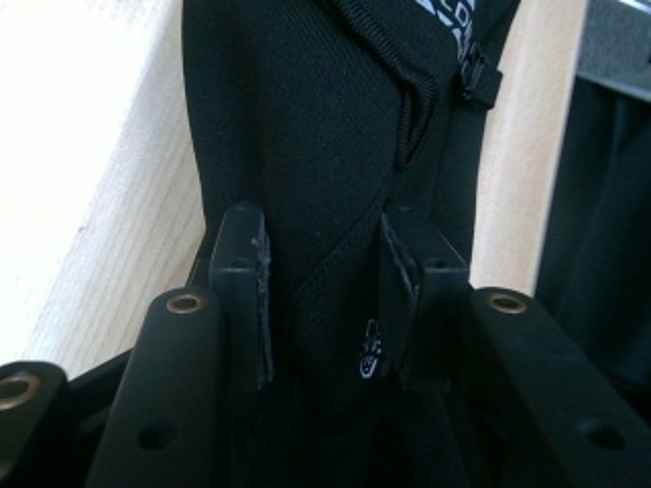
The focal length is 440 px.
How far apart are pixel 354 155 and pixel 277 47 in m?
0.025

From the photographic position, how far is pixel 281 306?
9.0cm

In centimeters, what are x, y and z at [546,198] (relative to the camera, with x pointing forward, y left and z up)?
(17.7, -8.5, 1.8)

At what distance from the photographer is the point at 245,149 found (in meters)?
0.091

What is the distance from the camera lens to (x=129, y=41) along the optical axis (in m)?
0.153

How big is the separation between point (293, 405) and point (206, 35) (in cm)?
8.0

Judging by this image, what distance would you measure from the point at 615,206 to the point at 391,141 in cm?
15.3

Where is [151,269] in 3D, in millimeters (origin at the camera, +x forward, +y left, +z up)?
(144, 59, -9)

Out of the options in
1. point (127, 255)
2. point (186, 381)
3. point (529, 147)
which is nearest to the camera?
point (186, 381)

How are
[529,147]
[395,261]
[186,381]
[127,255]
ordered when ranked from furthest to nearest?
[529,147], [127,255], [395,261], [186,381]

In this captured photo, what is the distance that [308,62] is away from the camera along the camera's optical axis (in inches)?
3.23

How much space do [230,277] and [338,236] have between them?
0.96 inches

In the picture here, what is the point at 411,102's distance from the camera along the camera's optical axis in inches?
3.59

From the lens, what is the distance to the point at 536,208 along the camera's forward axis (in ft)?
0.577

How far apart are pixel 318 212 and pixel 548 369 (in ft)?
0.151

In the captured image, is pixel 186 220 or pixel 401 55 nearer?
pixel 401 55

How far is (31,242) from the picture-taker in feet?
0.450

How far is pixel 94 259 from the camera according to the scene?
0.461 feet

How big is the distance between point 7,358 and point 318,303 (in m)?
0.110

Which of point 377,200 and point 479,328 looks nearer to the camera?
point 479,328

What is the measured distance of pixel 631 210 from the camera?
19.7 cm

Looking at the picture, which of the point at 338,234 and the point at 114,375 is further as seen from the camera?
the point at 338,234

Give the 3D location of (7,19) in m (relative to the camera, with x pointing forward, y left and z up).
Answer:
(0.146, 0.112, 0.079)
